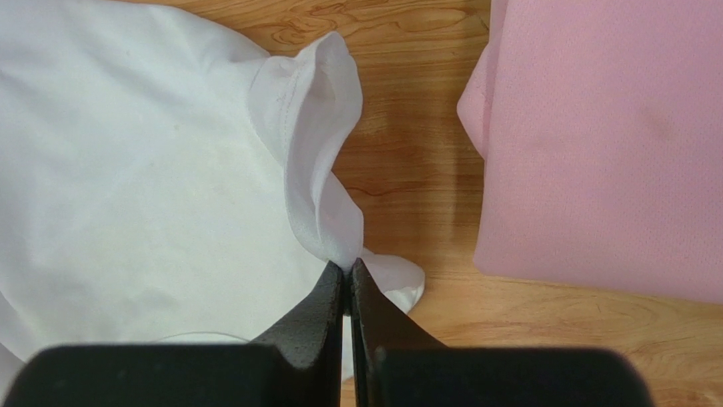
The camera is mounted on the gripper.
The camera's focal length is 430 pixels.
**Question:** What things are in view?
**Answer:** A white cloth, a folded pink cloth and a black gripper are in view over a wood-grain surface.

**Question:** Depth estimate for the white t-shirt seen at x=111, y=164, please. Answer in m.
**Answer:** Around 0.311 metres.

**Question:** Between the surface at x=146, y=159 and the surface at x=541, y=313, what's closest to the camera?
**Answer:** The surface at x=541, y=313.

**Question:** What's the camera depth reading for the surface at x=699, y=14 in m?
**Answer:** Around 0.170 metres.

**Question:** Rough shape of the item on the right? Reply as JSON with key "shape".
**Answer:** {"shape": "rectangular"}

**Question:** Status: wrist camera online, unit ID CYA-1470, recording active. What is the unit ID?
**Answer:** The unit ID is CYA-1470.

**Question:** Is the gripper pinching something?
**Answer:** Yes, it is.

